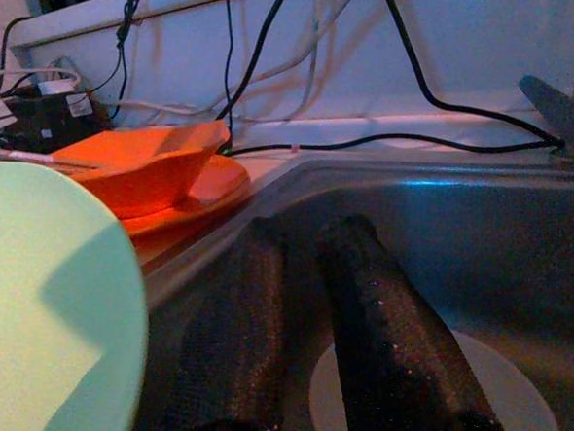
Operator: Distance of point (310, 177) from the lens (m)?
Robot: I'd say 0.402 meters.
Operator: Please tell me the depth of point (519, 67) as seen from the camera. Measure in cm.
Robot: It's about 36.5 centimeters away.
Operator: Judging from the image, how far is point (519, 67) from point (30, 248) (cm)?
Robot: approx 41.5 centimeters
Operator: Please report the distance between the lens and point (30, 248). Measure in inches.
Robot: About 6.3 inches.
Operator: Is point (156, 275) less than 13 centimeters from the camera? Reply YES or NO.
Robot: NO.
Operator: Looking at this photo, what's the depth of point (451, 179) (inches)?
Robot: Looks like 14.0 inches.
